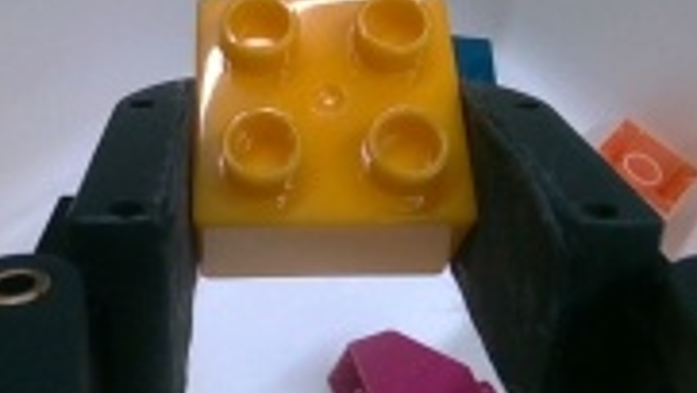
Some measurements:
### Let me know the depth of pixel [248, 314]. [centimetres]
26.2 cm

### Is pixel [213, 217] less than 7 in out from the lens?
Yes

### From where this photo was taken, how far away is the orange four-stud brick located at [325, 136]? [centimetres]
9.6 cm

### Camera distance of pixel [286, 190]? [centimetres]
9.2 cm

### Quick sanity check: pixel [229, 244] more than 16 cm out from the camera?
No

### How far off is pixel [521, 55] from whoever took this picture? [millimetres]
327 mm

